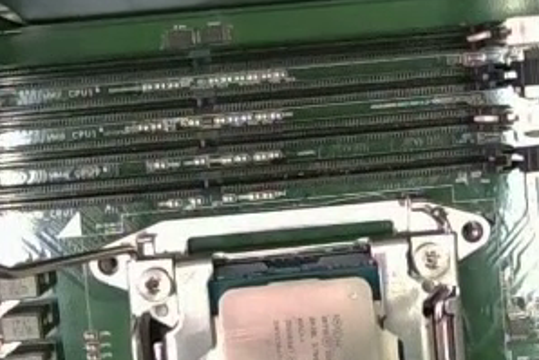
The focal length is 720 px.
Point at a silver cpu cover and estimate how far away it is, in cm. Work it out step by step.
Position in the image: (232, 312)
Opposite edges: (134, 359), (462, 333)
Size in the image = sqrt((462 - 134)^2 + (359 - 333)^2) = 329 px
True size: about 8.3 cm
Depth = focal length * true size / size in the image = 720 * 8.3 / 329 = 18.2 cm
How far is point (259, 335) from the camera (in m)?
0.18
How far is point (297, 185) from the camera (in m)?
0.18
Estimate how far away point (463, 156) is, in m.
0.18
